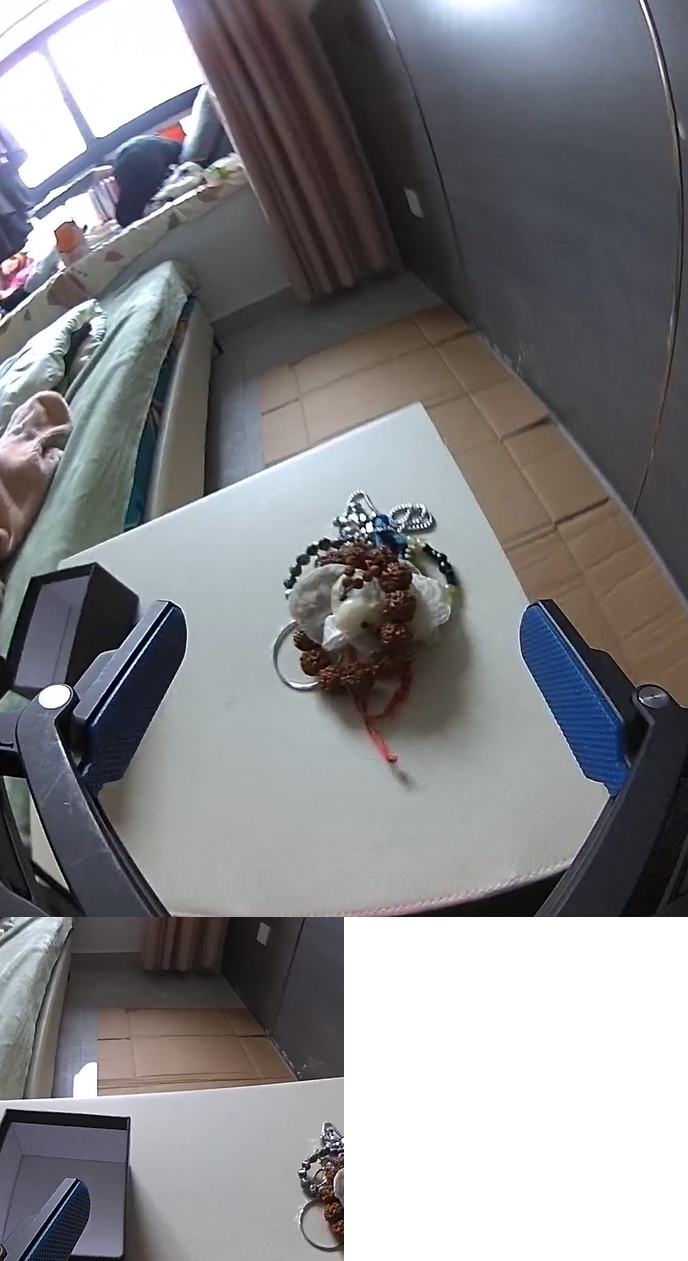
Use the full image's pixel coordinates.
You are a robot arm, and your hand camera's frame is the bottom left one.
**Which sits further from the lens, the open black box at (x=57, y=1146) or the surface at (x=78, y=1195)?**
the open black box at (x=57, y=1146)

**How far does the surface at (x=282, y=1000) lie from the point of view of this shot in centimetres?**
approximately 117.7 centimetres

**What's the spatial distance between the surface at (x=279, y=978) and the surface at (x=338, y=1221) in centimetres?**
approximately 112.1 centimetres

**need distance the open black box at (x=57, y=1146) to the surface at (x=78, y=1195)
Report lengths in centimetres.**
approximately 17.7 centimetres

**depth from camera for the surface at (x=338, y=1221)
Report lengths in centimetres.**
approximately 24.0 centimetres

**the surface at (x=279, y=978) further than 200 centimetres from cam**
nope

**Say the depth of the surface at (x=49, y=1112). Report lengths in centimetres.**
approximately 24.7 centimetres

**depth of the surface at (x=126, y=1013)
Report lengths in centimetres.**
approximately 136.4 centimetres

